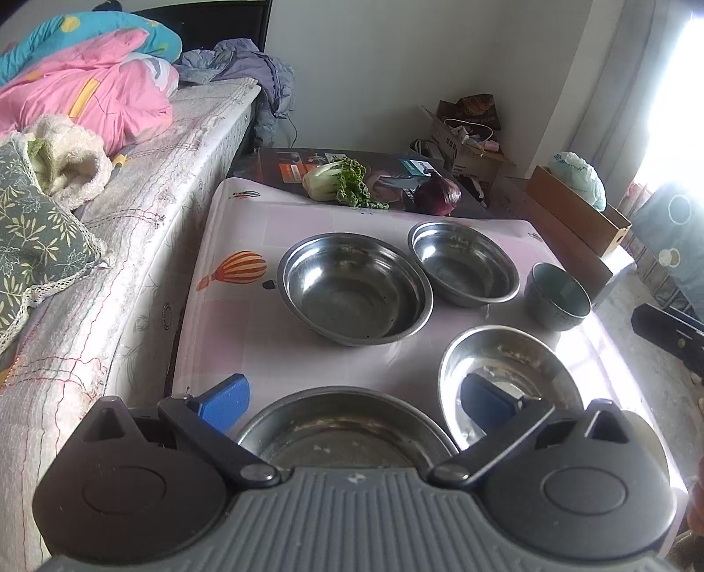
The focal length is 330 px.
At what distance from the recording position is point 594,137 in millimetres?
1157

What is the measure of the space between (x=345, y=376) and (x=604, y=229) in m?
1.018

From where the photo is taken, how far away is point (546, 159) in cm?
135.9

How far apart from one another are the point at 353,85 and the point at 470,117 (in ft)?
2.215

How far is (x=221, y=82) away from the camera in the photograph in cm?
97.1

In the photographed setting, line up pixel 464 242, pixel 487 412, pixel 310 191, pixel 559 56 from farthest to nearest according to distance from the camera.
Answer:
pixel 559 56 > pixel 310 191 > pixel 464 242 > pixel 487 412

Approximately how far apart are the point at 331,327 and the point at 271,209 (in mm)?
247

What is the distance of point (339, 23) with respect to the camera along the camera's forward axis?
125.7 centimetres

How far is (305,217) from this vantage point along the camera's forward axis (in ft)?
1.631

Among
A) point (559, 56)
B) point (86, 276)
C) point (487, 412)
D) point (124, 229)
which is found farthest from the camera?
point (559, 56)

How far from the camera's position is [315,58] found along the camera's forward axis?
1397 mm

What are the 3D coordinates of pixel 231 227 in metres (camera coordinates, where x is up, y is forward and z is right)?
(0.109, 0.457, -0.184)

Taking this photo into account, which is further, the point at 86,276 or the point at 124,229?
the point at 124,229

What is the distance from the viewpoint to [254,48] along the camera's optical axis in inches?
46.77

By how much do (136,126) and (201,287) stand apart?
0.442m

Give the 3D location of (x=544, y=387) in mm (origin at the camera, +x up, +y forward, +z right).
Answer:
(-105, 341, 230)

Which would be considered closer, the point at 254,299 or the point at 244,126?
the point at 254,299

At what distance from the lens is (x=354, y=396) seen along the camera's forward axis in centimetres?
26.9

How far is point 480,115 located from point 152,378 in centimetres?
189.5

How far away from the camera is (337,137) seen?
1.767 m

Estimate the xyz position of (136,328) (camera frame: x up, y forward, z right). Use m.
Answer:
(-0.035, 0.351, -0.278)

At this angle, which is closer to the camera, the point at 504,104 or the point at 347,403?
the point at 347,403

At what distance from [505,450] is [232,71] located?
1449 mm
